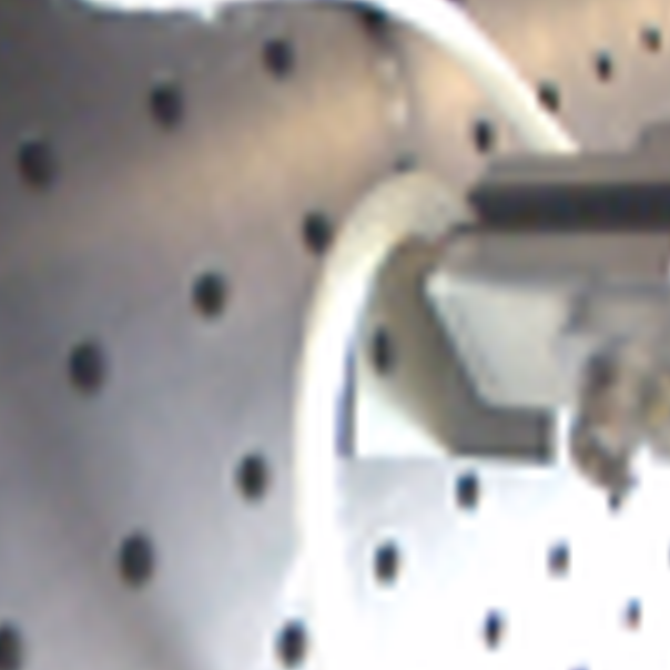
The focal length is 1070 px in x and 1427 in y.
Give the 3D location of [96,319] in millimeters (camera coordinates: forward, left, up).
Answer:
(160, 36, 2)

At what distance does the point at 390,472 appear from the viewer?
0.658ft

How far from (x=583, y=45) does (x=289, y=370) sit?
105 mm

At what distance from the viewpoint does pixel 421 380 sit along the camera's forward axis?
20.1 cm

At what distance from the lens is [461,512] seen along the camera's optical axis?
21.4cm

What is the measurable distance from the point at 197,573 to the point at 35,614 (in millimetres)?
29

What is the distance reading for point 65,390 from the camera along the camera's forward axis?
0.512ft

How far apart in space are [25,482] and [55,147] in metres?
0.038

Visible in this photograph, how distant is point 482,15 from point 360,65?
38 mm

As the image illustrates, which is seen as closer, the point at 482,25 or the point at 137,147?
the point at 137,147

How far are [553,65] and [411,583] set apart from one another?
3.71 inches

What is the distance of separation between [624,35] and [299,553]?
5.32 inches

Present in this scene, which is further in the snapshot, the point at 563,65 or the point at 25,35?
the point at 563,65

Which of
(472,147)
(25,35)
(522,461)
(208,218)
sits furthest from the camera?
(472,147)

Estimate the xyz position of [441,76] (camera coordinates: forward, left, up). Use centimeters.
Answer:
(21.1, -2.2, 3.9)

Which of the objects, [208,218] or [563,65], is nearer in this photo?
[208,218]

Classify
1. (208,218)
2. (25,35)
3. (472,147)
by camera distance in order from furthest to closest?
(472,147) > (208,218) > (25,35)

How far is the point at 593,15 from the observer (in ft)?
0.811

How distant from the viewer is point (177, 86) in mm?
170

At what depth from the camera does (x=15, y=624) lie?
5.91 inches

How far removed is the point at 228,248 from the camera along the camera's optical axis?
17.6cm

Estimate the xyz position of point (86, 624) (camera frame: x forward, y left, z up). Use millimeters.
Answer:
(158, 38, -34)

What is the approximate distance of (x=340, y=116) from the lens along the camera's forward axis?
19.3 cm
